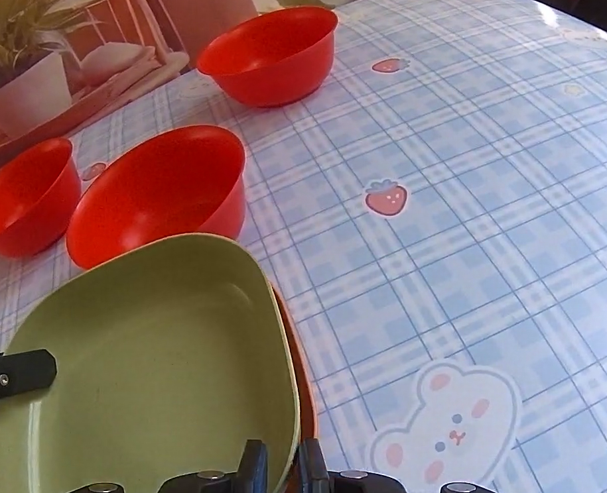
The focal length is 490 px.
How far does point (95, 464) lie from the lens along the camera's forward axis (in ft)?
0.55

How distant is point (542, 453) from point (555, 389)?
29mm

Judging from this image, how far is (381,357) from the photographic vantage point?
0.715ft

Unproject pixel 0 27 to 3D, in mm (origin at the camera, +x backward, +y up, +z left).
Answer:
(-507, 302, 376)

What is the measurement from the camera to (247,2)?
624mm

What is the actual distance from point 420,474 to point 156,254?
0.458 ft

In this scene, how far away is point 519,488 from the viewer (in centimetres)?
16.2

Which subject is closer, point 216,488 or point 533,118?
point 216,488

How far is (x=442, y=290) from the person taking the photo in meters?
0.23

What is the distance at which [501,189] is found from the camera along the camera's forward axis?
264mm

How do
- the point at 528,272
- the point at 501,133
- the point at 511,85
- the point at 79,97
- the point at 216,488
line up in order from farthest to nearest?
the point at 79,97, the point at 511,85, the point at 501,133, the point at 528,272, the point at 216,488

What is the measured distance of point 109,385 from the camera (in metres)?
0.19

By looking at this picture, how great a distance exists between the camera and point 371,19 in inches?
18.06

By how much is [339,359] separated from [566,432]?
0.352ft

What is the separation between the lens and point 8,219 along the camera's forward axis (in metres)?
0.38

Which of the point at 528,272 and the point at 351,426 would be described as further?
the point at 528,272

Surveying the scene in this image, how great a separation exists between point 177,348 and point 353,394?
0.258 ft

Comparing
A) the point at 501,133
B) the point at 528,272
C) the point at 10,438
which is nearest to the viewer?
the point at 10,438

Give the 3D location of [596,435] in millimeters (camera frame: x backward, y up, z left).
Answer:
(-166, -71, -121)

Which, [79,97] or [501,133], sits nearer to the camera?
[501,133]

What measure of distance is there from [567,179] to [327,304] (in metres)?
0.16

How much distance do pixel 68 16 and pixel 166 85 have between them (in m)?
0.21

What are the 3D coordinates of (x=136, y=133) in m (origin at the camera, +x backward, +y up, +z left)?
(-0.436, 0.109, 0.152)
